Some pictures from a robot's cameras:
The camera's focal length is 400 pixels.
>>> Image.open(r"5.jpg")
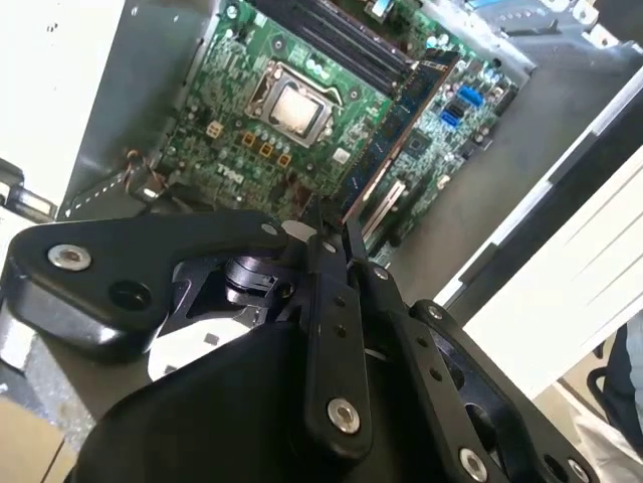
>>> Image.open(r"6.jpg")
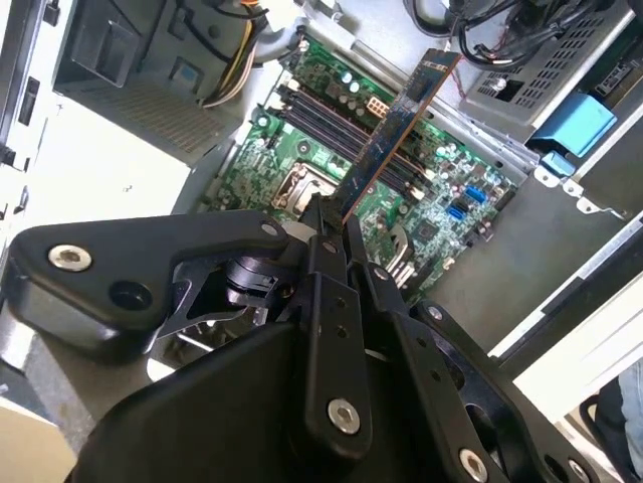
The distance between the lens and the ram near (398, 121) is 14.8 cm.
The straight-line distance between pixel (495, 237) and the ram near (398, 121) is 27.0 cm.
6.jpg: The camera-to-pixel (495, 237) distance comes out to 37.6 cm.
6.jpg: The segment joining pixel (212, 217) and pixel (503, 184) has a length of 34.5 cm.
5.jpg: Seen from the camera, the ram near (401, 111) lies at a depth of 14.8 cm.
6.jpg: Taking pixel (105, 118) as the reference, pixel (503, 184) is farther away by 15.3 cm.
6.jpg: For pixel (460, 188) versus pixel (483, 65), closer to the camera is pixel (483, 65).
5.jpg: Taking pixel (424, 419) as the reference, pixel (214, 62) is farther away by 26.8 cm.
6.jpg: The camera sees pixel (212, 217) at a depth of 10.1 cm.
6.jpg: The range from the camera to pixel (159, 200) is 24.2 cm.
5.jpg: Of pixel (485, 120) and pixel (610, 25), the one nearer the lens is pixel (610, 25).
